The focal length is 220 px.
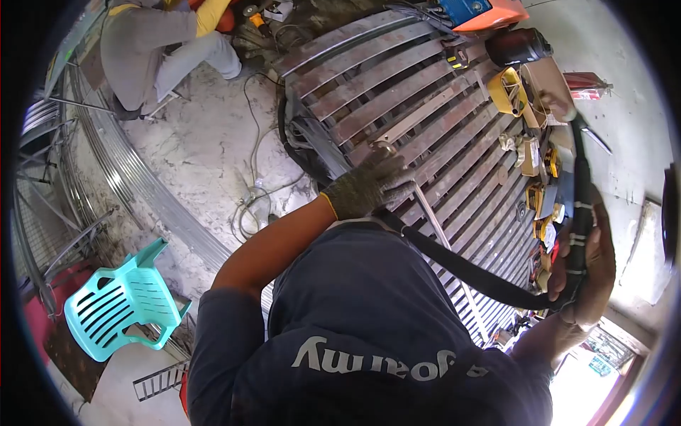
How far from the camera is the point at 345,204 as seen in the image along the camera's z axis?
434 millimetres

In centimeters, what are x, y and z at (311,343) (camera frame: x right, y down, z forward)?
(-4.2, 15.1, 22.9)

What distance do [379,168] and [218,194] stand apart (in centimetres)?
122.1

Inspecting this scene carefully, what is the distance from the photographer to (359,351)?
0.230m

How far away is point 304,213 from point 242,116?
1084 millimetres

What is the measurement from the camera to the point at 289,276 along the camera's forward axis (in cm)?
38.9

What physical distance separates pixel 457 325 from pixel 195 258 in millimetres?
1628

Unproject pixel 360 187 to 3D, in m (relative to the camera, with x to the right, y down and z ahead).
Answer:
(0.029, -0.060, 0.424)

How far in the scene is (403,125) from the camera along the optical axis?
0.541 meters

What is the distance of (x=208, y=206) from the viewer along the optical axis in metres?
1.236

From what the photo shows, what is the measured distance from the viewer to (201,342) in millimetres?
209

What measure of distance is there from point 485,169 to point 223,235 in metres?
1.499

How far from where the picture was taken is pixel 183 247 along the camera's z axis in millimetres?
1241

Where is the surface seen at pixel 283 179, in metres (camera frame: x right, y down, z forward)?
(-0.396, -0.241, 1.335)

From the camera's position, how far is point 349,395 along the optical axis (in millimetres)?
164

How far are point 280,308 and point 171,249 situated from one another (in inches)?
54.48

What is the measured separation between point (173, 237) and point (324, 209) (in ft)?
4.634

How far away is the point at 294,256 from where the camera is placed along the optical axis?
0.410 meters
